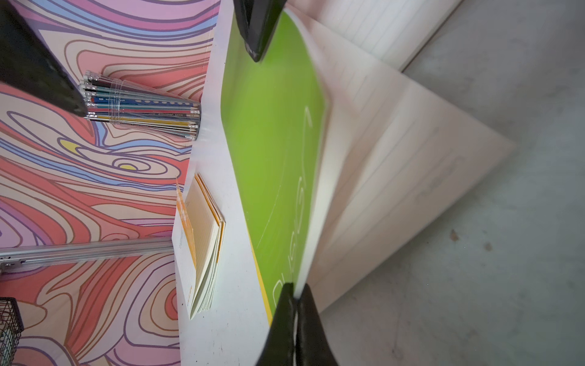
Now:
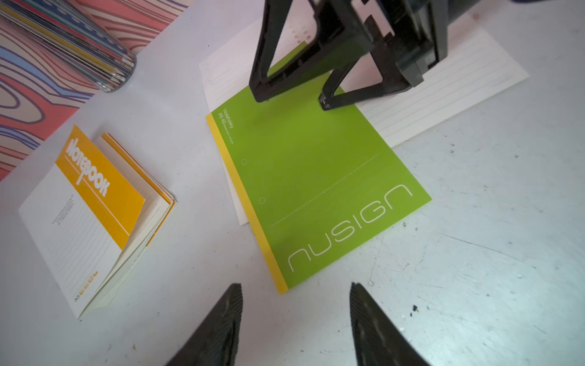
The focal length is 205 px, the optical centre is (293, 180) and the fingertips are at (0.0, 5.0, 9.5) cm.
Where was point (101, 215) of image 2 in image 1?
[190, 242]
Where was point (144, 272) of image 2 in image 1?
[218, 285]
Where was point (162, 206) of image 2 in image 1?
[216, 227]
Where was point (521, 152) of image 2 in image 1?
out of view
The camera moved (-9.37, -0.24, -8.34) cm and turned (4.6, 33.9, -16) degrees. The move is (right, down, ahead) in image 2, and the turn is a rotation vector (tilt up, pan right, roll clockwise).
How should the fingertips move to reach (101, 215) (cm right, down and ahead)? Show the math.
Match in image 1: (190, 242)
Lens distortion: small
With the camera's turn undone = (190, 242) rotated by (-4.6, -33.9, 16) degrees = (-121, 237)
Parallax in x = -121 − 101 = -222 px
Pixels from centre = -121 − 293 = -414 px
Depth = (focal length × move right − pixels from centre × move ahead) / parallax = (205 × (-9.37) − (-414) × (-8.34)) / (-222) = (-1920.85 − 3452.76) / (-222) = -5373.61 / (-222) = 24.2 cm
Right of the camera ≈ -22.8 cm
Down from the camera ≈ 3.9 cm
Offset = (right, down, depth) − fingertips = (-22.8, 3.9, 24.2) − (0.0, 5.0, 9.5) = (-22.8, -1.1, 14.7) cm
Between the fingers? no
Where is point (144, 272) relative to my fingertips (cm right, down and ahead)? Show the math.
Match in image 1: (218, 285)
Lens distortion: small
With the camera's turn undone = (218, 285) rotated by (-4.6, -33.9, 16) degrees = (-68, 322)
Parallax in x = -68 − 144 = -212 px
Pixels from centre = -68 − 293 = -361 px
Depth = (focal length × move right − pixels from centre × move ahead) / parallax = (205 × (-9.37) − (-361) × (-8.34)) / (-212) = (-1920.85 − 3010.74) / (-212) = -4931.59 / (-212) = 23.3 cm
Right of the camera ≈ -17.1 cm
Down from the camera ≈ 9.9 cm
Offset = (right, down, depth) − fingertips = (-17.1, 9.9, 23.3) − (0.0, 5.0, 9.5) = (-17.1, 4.9, 13.8) cm
Between the fingers? no
